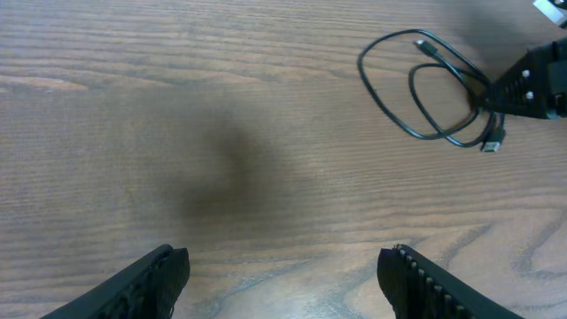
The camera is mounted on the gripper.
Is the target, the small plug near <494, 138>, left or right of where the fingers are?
right
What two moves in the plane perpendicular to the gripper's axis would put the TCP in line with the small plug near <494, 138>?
right by 23.9 cm, then down by 4.9 cm
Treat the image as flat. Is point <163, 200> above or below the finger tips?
above
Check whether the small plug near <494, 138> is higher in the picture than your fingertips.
yes
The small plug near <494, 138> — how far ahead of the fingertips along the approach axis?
~23.3 cm
